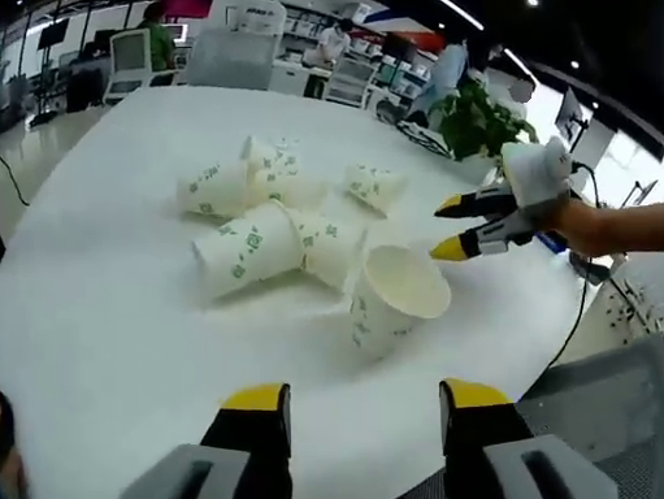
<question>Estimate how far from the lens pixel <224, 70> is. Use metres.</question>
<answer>Roughly 1.157 metres from the viewpoint.</answer>
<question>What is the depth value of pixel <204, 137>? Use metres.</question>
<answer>0.482 metres.</answer>
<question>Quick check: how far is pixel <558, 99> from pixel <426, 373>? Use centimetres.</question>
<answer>Roughly 623.6 centimetres in a straight line.</answer>
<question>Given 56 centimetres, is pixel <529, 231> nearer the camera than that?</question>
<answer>yes</answer>
